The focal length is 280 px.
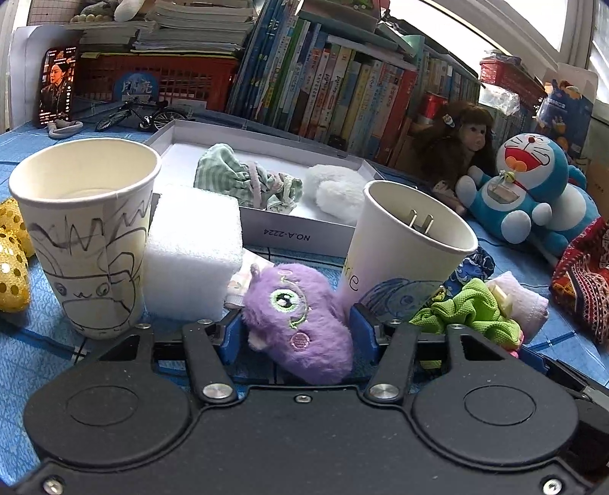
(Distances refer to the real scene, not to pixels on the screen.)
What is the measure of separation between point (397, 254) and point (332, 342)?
56 mm

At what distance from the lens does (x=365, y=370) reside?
15.9 cm

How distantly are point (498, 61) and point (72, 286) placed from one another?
92.9 centimetres

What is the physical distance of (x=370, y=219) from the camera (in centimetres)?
15.0

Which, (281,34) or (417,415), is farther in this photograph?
(281,34)

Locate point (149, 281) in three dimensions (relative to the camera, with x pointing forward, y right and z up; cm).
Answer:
(12.7, -7.7, -2.1)

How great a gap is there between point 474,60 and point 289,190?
855 mm

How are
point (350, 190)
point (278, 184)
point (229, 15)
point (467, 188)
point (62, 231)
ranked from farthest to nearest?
point (467, 188), point (229, 15), point (350, 190), point (278, 184), point (62, 231)

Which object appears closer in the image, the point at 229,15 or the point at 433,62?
the point at 229,15

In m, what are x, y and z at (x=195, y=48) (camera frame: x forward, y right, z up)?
(0.390, -0.189, 0.338)

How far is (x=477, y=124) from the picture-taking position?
1.542 ft

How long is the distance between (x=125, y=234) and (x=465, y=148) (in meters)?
0.61

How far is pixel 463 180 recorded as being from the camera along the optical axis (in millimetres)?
489

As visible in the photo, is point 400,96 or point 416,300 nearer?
point 416,300

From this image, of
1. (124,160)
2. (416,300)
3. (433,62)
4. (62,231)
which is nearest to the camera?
(62,231)

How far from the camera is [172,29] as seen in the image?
0.37 meters

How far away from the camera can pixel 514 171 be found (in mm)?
414

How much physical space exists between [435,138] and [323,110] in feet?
0.80

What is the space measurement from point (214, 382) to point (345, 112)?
0.62 m

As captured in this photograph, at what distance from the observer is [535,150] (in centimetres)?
37.7

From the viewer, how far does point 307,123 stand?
0.57 m

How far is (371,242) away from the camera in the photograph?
153 millimetres

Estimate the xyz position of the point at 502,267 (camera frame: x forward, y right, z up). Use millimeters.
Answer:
(350, 300, -40)
